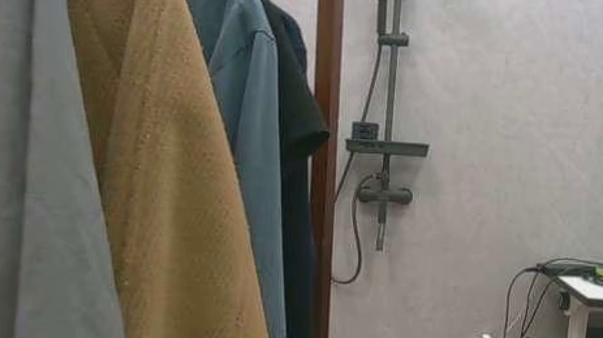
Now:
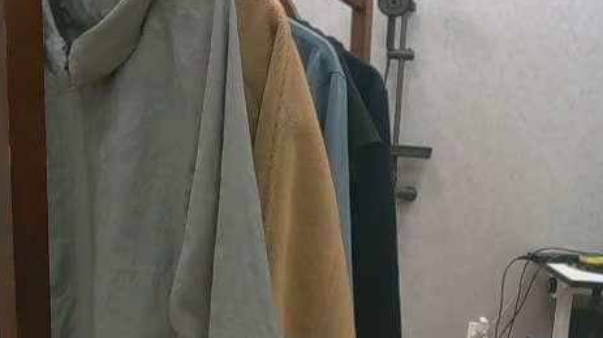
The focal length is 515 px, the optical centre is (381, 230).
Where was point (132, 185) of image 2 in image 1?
out of view
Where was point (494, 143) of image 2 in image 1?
[499, 140]
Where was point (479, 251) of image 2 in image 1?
[482, 261]
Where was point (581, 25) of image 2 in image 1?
[598, 6]
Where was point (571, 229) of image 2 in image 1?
[586, 236]
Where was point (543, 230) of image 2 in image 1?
[555, 238]
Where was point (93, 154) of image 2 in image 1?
out of view
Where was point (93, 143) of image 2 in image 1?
out of view
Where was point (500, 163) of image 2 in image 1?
[506, 162]
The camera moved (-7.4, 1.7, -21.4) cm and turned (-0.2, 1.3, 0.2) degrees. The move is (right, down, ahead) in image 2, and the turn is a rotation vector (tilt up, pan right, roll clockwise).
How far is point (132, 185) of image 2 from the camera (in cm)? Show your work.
Same point in image 1: out of view, so can't triangulate
Depth ≈ 50.3 cm
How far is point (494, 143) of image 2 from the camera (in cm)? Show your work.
Same point in image 1: (499, 140)
Lens distortion: small
Corrected for the turn = (499, 140) rotated by (0.2, -1.3, -0.2) degrees = (487, 138)
Parallax in x = 487 - 494 = -7 px, too small to triangulate
Depth ≈ 200.2 cm
